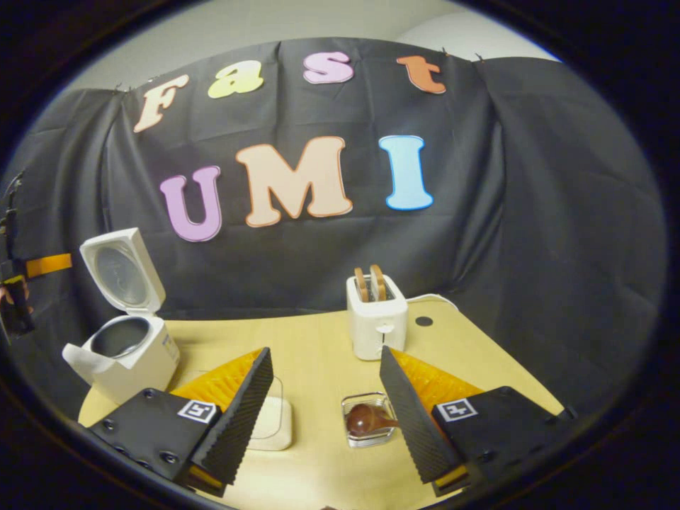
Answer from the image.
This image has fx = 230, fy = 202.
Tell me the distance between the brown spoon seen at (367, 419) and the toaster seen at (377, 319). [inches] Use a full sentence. The distance of the brown spoon seen at (367, 419) from the toaster seen at (377, 319) is about 9.3 in.
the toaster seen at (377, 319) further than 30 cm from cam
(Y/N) Y
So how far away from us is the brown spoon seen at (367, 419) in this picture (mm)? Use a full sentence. In this image, the depth of the brown spoon seen at (367, 419) is roughly 245 mm.
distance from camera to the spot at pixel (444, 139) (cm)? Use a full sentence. The camera sees the spot at pixel (444, 139) at a depth of 69.6 cm.
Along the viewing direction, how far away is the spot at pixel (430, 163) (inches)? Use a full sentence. Relative to the camera, the spot at pixel (430, 163) sits at a depth of 28.3 in.
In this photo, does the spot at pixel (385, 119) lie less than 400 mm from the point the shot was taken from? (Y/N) N
